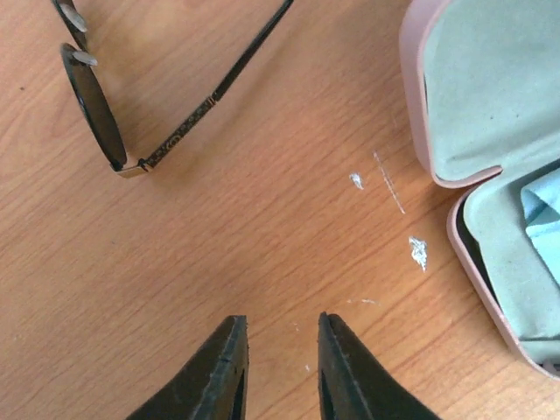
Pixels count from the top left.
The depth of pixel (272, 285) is 0.148 metres.
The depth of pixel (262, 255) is 0.152 metres.
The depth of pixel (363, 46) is 0.156 metres.
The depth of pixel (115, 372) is 0.160 metres.
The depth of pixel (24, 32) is 0.215 metres.
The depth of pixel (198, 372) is 0.062 metres.
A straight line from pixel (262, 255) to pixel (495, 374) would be 0.099 metres long.
